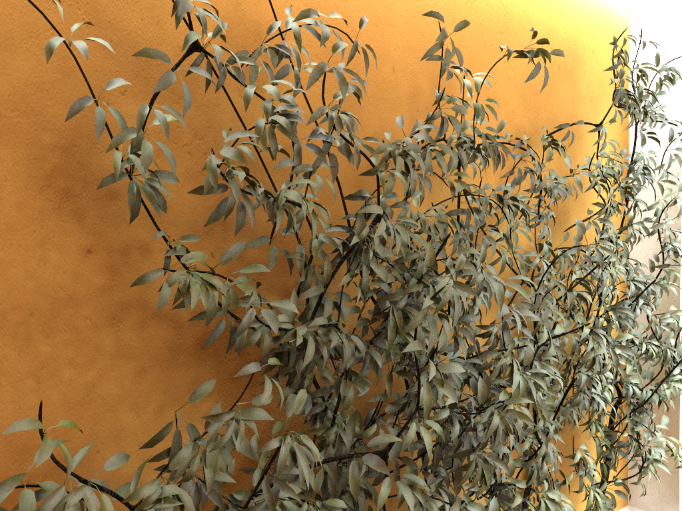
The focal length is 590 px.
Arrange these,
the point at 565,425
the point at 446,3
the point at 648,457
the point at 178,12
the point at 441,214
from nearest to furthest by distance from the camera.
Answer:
the point at 178,12 < the point at 441,214 < the point at 446,3 < the point at 648,457 < the point at 565,425

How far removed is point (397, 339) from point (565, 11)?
74.8 inches

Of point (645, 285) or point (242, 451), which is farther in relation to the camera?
point (645, 285)

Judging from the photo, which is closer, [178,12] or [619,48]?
[178,12]

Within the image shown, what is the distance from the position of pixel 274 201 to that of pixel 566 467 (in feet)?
6.92

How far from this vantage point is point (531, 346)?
1.62 metres

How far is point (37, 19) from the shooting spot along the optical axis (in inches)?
51.8

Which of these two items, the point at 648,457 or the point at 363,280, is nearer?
the point at 363,280

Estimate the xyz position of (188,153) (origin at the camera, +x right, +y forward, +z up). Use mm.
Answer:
(-399, 1542, 267)

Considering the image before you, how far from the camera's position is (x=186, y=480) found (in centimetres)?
109

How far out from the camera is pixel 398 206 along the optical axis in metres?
1.72

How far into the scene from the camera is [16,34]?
1292mm

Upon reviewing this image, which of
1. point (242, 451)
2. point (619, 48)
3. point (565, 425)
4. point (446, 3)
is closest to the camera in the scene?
point (242, 451)

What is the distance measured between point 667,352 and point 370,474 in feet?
5.19

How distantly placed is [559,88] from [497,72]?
0.44 meters

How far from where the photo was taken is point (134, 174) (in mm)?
1456

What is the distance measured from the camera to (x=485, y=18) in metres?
2.30

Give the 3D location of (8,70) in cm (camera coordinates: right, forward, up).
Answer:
(-72, 128, 40)

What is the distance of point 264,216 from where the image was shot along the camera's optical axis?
5.54 feet

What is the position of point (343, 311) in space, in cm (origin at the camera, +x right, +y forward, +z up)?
(1, 153, -15)

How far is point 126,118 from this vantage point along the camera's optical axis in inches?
56.7

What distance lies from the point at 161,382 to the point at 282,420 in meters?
0.40

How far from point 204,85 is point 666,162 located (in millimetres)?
2367
